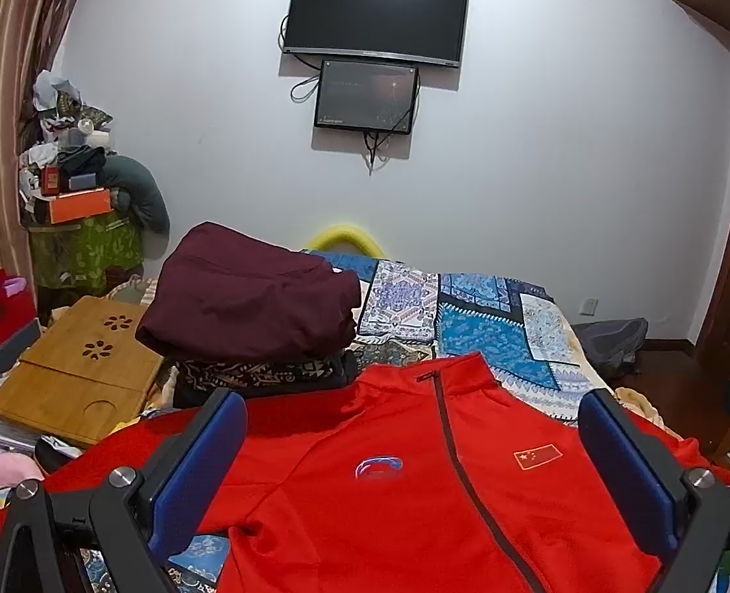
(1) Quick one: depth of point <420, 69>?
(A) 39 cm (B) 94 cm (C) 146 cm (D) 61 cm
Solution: (C)
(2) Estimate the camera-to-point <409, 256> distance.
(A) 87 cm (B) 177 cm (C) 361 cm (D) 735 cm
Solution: (B)
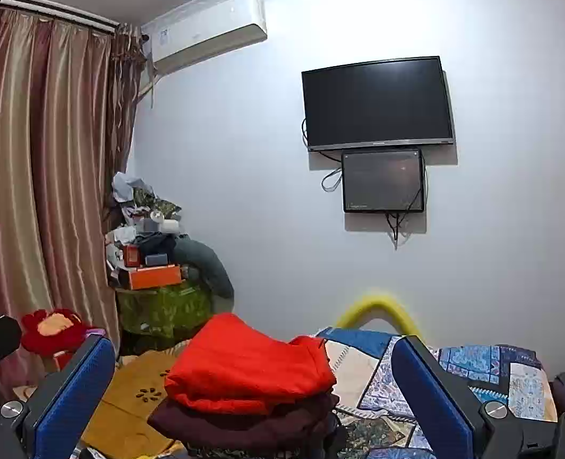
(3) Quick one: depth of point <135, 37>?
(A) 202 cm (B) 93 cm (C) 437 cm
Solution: (A)
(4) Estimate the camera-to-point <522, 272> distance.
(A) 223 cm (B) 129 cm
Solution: (B)
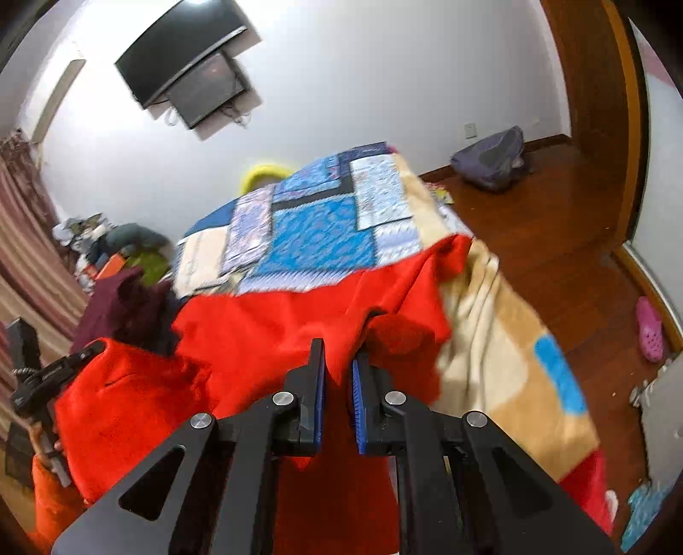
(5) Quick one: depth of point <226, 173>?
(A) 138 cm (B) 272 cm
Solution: (A)
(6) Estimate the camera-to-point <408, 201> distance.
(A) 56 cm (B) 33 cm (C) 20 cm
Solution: (A)
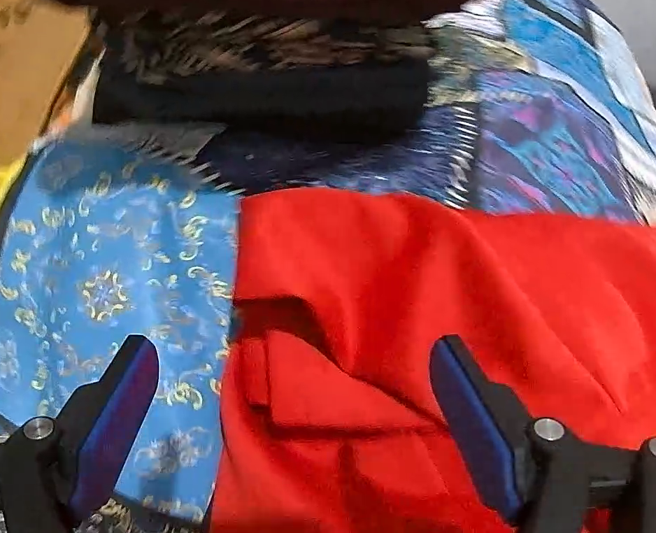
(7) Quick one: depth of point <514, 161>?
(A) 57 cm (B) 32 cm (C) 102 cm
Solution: (B)
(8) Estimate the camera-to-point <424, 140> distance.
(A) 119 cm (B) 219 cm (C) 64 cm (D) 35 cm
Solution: (D)
